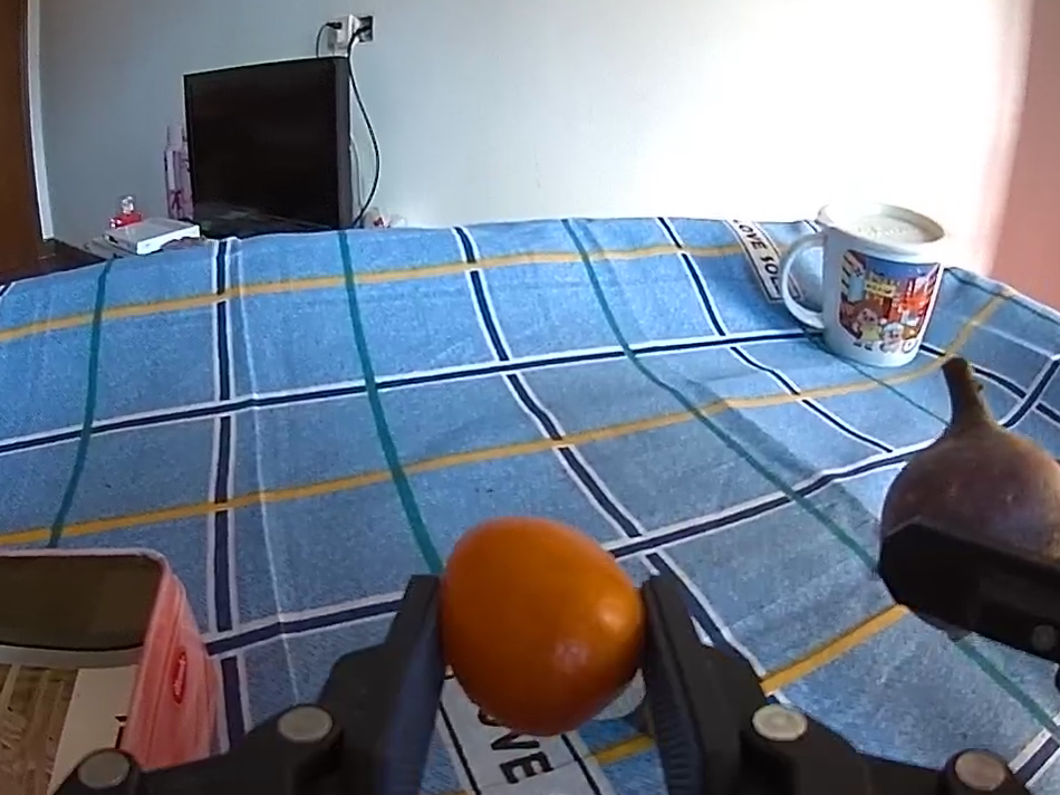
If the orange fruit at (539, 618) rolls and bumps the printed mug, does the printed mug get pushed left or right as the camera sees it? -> right
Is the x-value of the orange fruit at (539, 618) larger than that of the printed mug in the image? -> no
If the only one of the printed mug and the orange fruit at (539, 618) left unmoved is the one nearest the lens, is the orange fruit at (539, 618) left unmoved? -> yes
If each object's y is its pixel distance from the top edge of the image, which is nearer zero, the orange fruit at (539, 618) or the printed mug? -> the printed mug
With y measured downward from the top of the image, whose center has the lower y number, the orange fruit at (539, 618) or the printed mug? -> the printed mug
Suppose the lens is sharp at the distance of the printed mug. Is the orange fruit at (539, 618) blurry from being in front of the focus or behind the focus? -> in front of the focus
